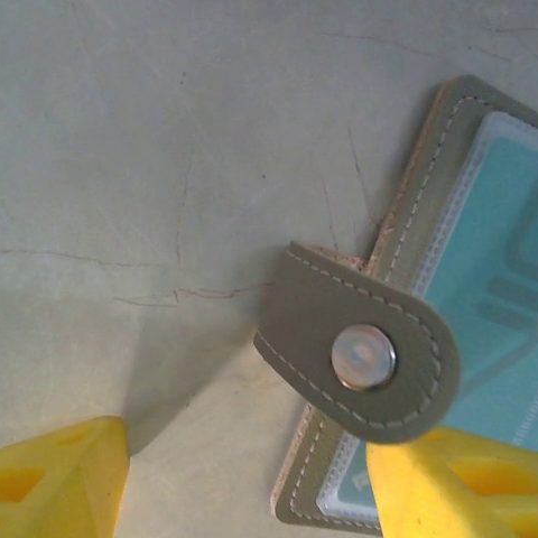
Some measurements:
When adding a border on one side to centre the teal credit card at pixel (513, 274), which side gets the border, right or left?

right

The teal credit card at pixel (513, 274) would end up on which side, left or right, if the picture were turned through 360°?

right

